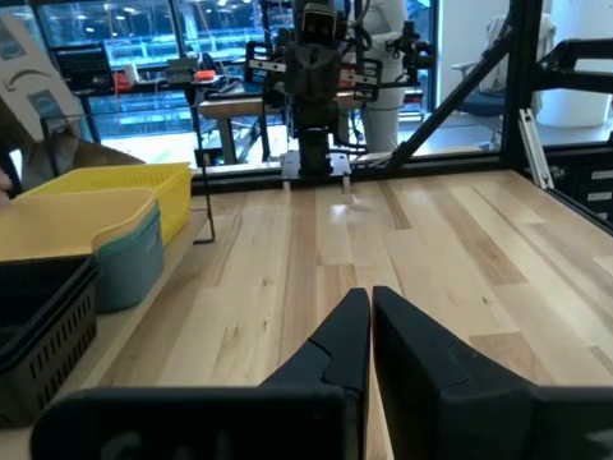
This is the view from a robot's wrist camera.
Please verify whether the lens is less than 1200 mm from the surface at 322,78.
[a] Yes [b] No
[a] Yes
Could you work out the distance between the surface at 14,306 and the surface at 115,238?
[a] 28 mm [b] 16 mm [c] 50 mm [d] 86 mm
[d] 86 mm
Give me the range from the camera to the surface at 14,306.
[a] 517 mm [b] 317 mm
[b] 317 mm
closer one? the surface at 3,421 / the surface at 115,238
[a] the surface at 3,421 [b] the surface at 115,238
[a] the surface at 3,421
Distance from the surface at 169,91 to the surface at 322,78?
[a] 2223 mm [b] 3737 mm [c] 6283 mm
[b] 3737 mm
How far away from the viewer does the surface at 109,331 sit?
[a] 154 mm [b] 335 mm [c] 227 mm
[b] 335 mm
How far does the surface at 217,122 lie from the point of view of this shot?
[a] 3370 mm [b] 2168 mm
[b] 2168 mm
